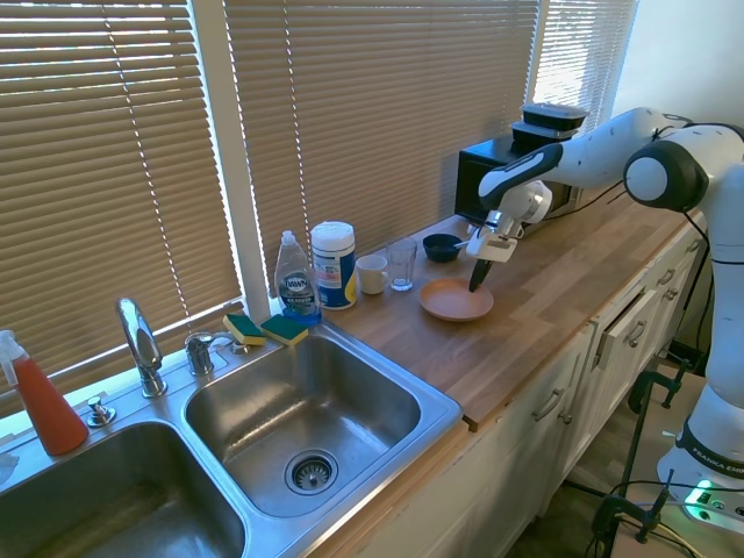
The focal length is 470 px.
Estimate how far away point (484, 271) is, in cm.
125.5
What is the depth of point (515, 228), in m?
1.199
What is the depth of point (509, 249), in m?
1.288
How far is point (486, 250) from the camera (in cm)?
119.8
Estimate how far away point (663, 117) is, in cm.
78.5
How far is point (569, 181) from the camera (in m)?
0.934
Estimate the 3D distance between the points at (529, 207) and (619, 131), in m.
0.293
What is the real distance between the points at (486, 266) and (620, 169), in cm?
46.7
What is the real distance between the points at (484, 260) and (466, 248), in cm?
8.0
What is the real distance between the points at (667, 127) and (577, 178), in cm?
17.1
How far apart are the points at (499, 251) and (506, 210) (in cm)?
17.9
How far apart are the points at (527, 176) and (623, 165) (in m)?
0.187
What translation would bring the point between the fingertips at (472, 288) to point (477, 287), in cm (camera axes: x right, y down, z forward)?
1.0, -0.3, -1.2
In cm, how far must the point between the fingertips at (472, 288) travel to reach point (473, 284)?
2.0
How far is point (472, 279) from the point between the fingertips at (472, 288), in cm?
3.0
